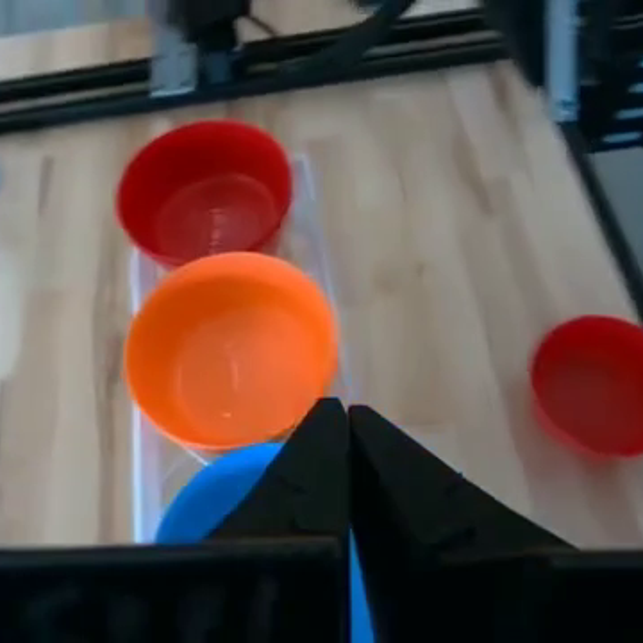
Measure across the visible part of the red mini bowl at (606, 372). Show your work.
Physical size ~ 11.1 cm
Edges: (610, 318), (610, 454)
Apparent size = 454 - 318 = 136 px
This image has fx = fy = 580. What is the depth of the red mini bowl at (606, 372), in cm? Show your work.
Depth = focal length * physical size / apparent size = 580 * 11.1 / 136 = 47.3 cm
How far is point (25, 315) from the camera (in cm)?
57.8
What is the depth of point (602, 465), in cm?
47.0
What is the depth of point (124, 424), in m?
0.519
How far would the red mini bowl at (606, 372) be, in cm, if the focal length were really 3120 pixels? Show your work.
Depth = focal length * physical size / apparent size = 3120 * 11.1 / 136 = 254.6 cm
